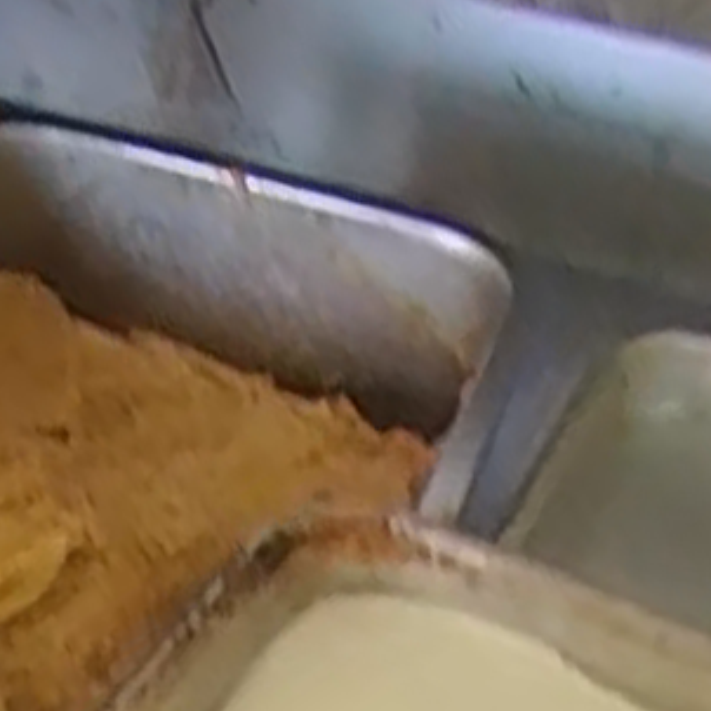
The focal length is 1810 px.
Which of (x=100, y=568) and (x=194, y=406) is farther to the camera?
(x=194, y=406)

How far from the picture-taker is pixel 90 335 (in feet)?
2.46

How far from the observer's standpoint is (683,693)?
0.51 m

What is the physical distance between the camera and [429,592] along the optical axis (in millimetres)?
535

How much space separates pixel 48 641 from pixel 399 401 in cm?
24.6

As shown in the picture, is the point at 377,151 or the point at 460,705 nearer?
the point at 460,705

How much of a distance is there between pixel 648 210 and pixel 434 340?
298 mm

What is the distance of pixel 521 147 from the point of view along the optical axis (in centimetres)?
102.2

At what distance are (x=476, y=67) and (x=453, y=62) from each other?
13 millimetres

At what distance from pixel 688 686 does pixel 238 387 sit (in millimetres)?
292

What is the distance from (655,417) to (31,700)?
0.828 ft

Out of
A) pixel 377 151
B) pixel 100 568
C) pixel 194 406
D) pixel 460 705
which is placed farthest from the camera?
pixel 377 151

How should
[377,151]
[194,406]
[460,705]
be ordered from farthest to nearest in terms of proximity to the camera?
[377,151] > [194,406] > [460,705]

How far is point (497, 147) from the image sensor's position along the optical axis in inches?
40.30

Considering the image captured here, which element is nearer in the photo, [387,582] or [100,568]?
[387,582]

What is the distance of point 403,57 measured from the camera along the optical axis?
0.99m

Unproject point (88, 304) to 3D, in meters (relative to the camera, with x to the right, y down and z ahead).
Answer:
(-0.114, -0.022, 0.768)

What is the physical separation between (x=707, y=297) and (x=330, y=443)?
401mm

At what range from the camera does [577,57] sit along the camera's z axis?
95.9 cm

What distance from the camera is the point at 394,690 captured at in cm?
50.1

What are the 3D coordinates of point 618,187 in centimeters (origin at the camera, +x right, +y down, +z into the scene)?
(14.8, -9.5, 102.0)

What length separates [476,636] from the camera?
1.716 ft

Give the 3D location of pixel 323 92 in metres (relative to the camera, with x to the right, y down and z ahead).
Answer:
(-0.018, -0.151, 1.031)
